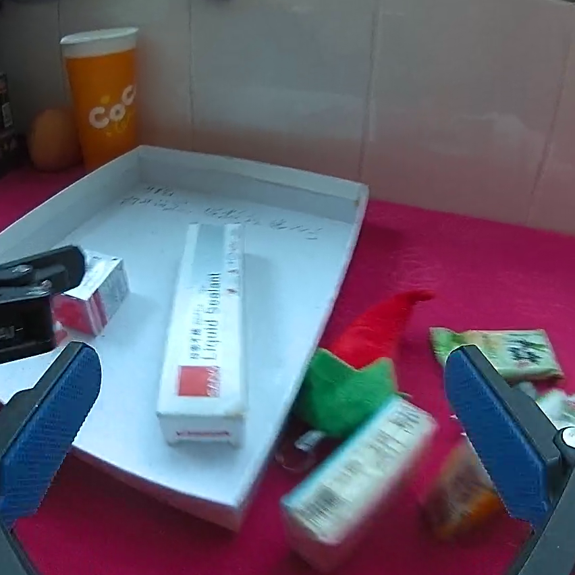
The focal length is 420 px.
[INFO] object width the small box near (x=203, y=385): 4 cm
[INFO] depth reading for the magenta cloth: 31 cm
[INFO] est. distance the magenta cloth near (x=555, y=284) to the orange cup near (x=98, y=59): 48 cm
